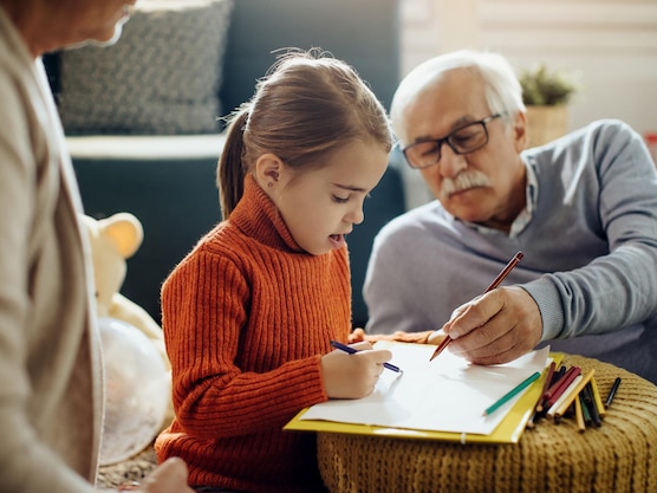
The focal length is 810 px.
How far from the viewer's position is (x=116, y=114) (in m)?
2.77

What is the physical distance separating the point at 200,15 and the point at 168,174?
76cm

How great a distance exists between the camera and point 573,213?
5.36 feet

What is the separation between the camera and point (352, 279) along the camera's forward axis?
90.9 inches

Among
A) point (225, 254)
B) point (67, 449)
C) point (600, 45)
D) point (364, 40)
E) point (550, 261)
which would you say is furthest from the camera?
point (600, 45)

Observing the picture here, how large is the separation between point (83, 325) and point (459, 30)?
3029 millimetres

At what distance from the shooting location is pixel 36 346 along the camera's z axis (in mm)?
624

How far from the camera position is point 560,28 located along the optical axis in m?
3.64

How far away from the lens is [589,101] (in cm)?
366

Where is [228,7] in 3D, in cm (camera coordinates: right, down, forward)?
(-35, -84, 286)

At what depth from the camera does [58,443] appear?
2.20 feet

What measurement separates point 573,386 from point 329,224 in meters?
0.38

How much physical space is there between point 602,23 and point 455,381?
3.03m

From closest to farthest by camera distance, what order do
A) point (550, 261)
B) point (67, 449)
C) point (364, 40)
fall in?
point (67, 449) < point (550, 261) < point (364, 40)

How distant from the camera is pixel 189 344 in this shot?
1.01 metres

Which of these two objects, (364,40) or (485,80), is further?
(364,40)

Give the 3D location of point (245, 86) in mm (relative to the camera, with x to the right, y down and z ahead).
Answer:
(-293, -561, 2864)

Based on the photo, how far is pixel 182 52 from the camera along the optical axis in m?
2.78

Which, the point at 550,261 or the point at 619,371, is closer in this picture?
the point at 619,371

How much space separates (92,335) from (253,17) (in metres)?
2.36

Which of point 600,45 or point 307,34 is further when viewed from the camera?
point 600,45

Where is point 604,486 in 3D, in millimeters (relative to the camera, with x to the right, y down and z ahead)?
(297, 258, 871)

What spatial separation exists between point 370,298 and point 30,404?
1291 mm
